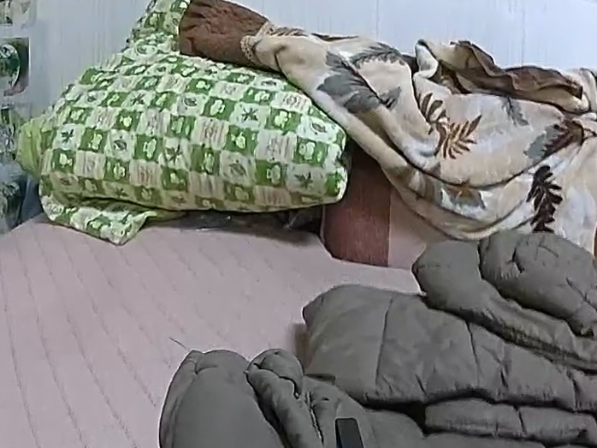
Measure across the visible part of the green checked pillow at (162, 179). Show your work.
Real span ≈ 35.0 cm
Opposite edges: (103, 237), (272, 74)
Span in the image = sqrt((272 - 103)^2 + (237 - 74)^2) = 235 px
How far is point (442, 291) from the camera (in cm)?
46.7
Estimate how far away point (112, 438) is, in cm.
37.3
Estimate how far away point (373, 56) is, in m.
0.84
